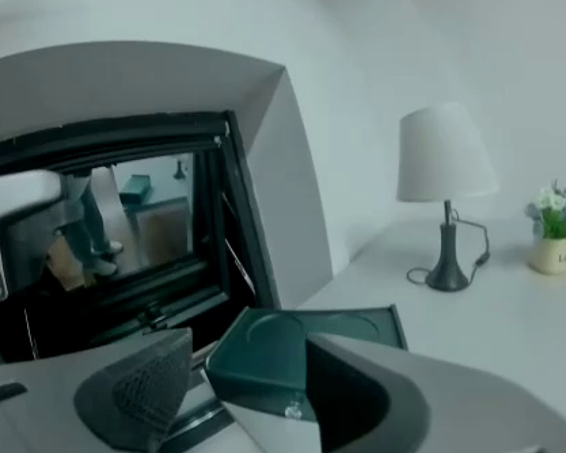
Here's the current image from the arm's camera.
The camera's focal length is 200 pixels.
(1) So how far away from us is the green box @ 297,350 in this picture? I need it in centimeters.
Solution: 23.6 cm
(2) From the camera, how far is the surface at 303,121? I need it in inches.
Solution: 19.9 in
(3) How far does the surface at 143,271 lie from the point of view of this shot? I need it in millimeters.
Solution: 995 mm
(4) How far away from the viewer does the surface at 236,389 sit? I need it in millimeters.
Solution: 207 mm
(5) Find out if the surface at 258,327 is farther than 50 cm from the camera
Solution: No
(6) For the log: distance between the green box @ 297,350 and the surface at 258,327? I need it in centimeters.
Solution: 8.2 cm
